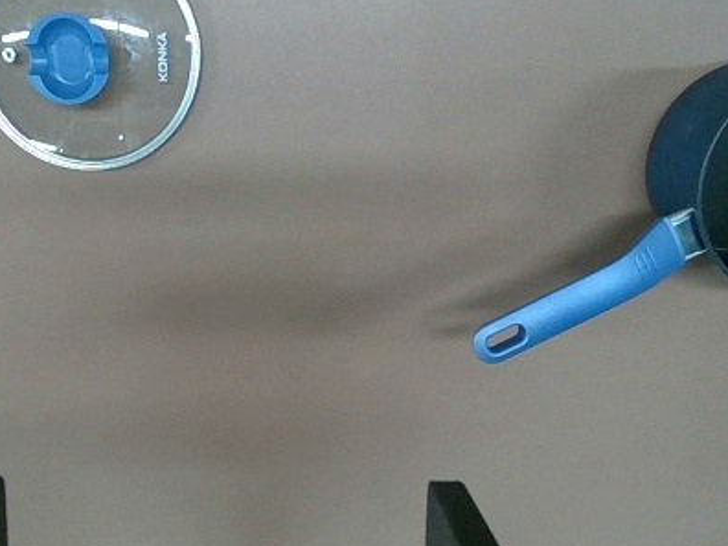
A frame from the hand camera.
<question>10 cm wide hole, the blue knob pass or not
Return a boolean.</question>
<answer>True</answer>
